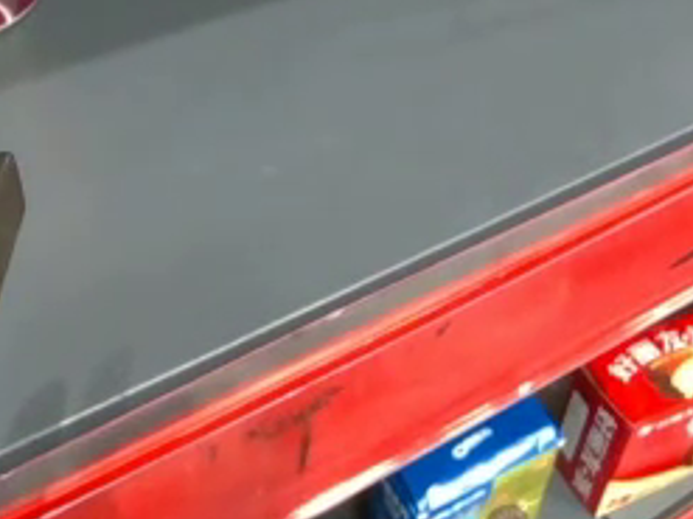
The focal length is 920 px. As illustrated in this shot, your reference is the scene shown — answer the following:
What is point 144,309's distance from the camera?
8.49 inches

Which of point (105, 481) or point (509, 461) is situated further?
point (509, 461)

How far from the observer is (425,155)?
10.29 inches

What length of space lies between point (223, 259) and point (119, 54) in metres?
0.085

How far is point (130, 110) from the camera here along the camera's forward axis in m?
0.258

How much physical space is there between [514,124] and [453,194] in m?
0.039

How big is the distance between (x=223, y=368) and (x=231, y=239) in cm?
4.2

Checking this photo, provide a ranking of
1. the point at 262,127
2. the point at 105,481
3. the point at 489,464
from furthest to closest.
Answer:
the point at 489,464 > the point at 262,127 > the point at 105,481

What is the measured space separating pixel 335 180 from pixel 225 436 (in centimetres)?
8.1

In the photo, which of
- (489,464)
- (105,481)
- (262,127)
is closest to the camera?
(105,481)

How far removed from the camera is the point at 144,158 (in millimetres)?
246

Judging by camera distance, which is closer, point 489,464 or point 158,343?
point 158,343

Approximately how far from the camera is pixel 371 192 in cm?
24.8

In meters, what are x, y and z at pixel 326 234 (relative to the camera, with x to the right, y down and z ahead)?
(-0.006, -0.006, 0.236)

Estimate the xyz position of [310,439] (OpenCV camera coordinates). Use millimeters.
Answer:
(-9, 43, 217)

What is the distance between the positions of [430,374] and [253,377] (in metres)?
0.052

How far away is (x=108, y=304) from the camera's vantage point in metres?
0.217

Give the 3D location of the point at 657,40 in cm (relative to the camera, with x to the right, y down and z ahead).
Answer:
(10.5, -7.4, 31.4)

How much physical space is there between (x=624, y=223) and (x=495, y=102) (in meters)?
0.056

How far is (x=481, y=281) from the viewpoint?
0.234 m

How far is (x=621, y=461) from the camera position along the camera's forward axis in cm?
58.7

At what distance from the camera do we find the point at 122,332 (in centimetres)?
21.0

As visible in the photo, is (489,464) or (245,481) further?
(489,464)
